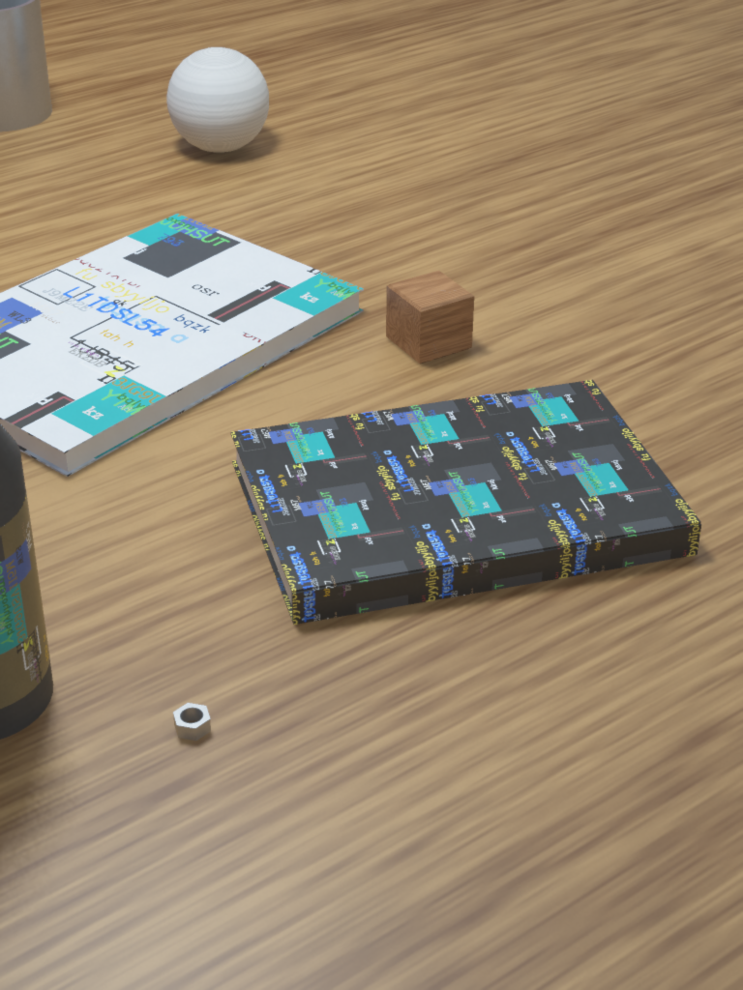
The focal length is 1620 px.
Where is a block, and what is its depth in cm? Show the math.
Location: (430, 316)
Opposite edges: (430, 273), (430, 360)
Size in pixels = 360 - 273 = 87 px
Real size ≈ 4.8 cm
Depth = focal length · real size / size in pixels = 1620 · 4.8 / 87 = 89.4 cm
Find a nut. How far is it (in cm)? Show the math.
Location: (189, 715)
Opposite edges: (174, 723), (209, 719)
Size in pixels = √((209 - 174)² + (723 - 719)²) = 35 px
Real size ≈ 1.3 cm
Depth = focal length · real size / size in pixels = 1620 · 1.3 / 35 = 60.2 cm
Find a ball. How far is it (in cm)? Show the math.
Location: (218, 100)
Opposite edges: (217, 47), (217, 151)
Size in pixels = 151 - 47 = 104 px
Real size ≈ 6.5 cm
Depth = focal length · real size / size in pixels = 1620 · 6.5 / 104 = 101.2 cm
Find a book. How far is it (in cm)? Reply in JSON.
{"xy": [149, 334], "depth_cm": 84.5}
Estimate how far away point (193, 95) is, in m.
1.030
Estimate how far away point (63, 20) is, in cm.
128.5
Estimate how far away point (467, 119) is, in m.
1.123
